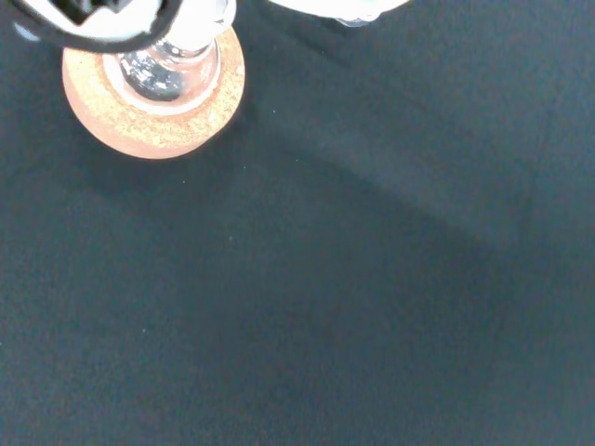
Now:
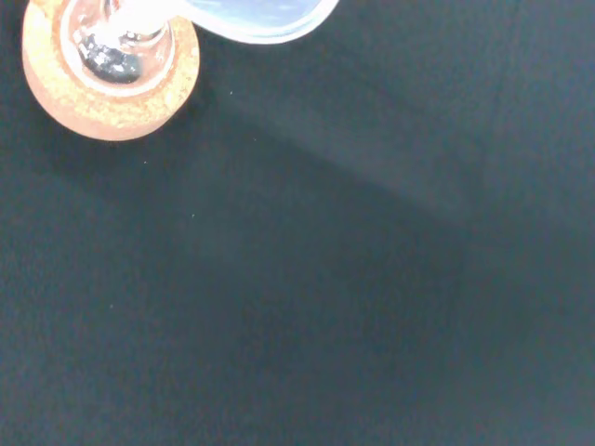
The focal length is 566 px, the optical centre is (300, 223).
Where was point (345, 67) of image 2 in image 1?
[392, 86]
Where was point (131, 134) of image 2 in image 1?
[172, 153]
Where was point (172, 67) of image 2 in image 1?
[217, 85]
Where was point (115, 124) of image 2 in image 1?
[156, 143]
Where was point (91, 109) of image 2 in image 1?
[132, 127]
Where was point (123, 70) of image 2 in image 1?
[166, 87]
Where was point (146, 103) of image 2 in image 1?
[188, 123]
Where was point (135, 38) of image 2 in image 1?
[179, 54]
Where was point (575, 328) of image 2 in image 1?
out of view
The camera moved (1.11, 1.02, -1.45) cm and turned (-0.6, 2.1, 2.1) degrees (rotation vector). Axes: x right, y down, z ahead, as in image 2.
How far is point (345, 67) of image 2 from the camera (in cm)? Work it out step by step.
Same point in image 1: (392, 86)
Lens distortion: small
Corrected for the turn = (392, 86) rotated by (0.6, -2.1, -2.1) degrees = (366, 78)
Parallax in x = 366 - 345 = 21 px
Pixels from centre = 366 - 300 = 66 px
Depth = (focal length * move right - pixels from centre * move ahead) / parallax = (566 * 1.11 - 66 * (-1.45)) / 21 = (628.26 - (-95.7)) / 21 = 723.96 / 21 = 34.5 cm
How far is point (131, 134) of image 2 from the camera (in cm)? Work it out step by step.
Same point in image 1: (172, 153)
Lens distortion: small
Corrected for the turn = (172, 153) rotated by (0.6, -2.1, -2.1) degrees = (147, 151)
Parallax in y = 151 - 134 = 17 px
Pixels from centre = 151 - 223 = -72 px
Depth = (focal length * move down - pixels from centre * move ahead) / parallax = (566 * 1.02 - (-72) * (-1.45)) / 17 = (577.32 - 104.4) / 17 = 472.92 / 17 = 27.8 cm
